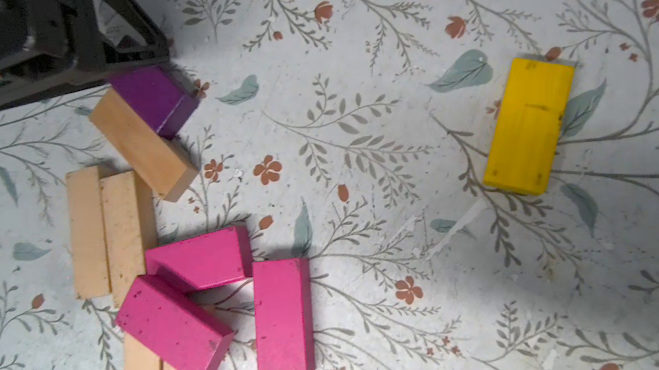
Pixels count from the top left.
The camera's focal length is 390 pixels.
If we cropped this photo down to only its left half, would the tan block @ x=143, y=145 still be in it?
Yes
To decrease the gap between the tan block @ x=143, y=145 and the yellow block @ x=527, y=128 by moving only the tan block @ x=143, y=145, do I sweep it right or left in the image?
Right
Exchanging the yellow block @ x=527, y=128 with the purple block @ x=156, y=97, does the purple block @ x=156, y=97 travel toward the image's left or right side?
Right
